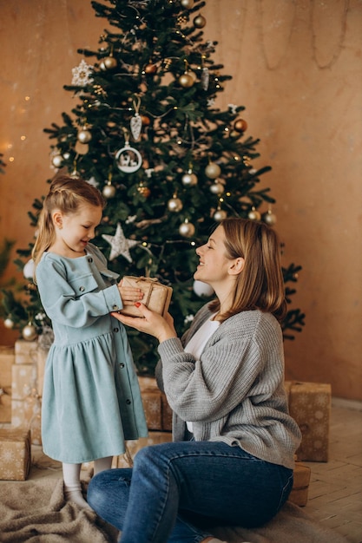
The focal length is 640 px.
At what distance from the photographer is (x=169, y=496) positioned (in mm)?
1695

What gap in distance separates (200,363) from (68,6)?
3.42 meters

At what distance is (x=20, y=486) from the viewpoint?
101 inches

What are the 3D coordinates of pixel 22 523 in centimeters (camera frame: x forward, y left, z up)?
(215, 54, -85)

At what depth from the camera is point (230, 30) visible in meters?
4.41

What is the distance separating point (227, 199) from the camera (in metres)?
3.29

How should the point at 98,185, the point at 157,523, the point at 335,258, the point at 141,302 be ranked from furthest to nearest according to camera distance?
the point at 335,258 > the point at 98,185 > the point at 141,302 > the point at 157,523

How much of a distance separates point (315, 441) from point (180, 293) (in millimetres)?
967

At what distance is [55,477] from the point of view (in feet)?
9.04

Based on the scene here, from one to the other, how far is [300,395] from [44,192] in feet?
8.40

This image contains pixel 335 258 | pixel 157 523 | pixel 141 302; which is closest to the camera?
pixel 157 523

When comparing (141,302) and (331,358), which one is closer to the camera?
(141,302)

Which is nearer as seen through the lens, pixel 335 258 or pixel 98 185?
pixel 98 185

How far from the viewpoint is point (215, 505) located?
6.02ft

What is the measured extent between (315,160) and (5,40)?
235 cm

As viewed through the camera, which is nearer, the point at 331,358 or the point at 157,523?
the point at 157,523

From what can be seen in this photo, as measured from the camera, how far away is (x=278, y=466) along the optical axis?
6.23ft

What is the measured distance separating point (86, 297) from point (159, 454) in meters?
0.69

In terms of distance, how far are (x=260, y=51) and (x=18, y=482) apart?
3198mm

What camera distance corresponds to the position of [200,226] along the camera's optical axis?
3340 mm

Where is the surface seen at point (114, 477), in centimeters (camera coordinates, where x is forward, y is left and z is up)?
(201, 21, -65)

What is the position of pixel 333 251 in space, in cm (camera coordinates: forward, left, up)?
(429, -103, 13)

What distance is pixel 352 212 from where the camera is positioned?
13.8 feet
